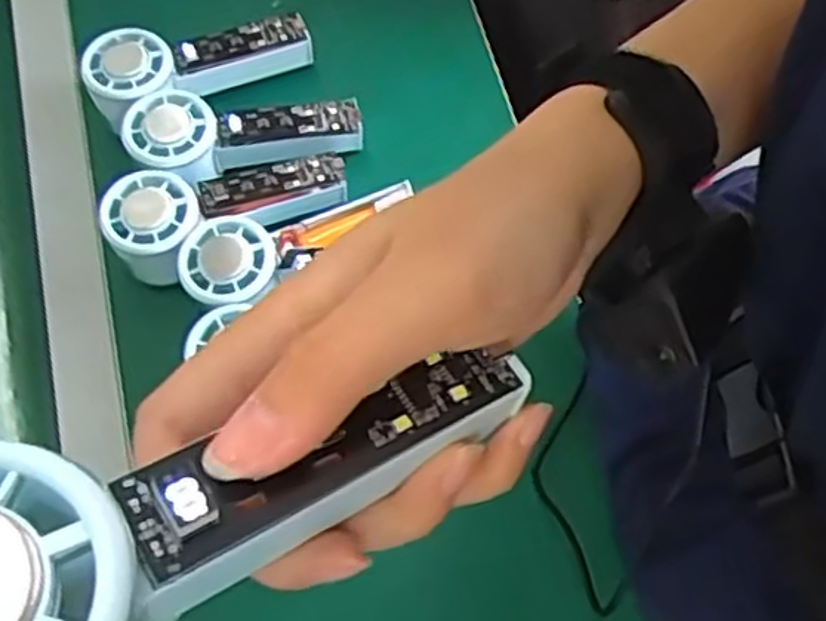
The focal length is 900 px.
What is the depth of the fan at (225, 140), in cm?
59.5
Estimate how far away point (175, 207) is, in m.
0.544
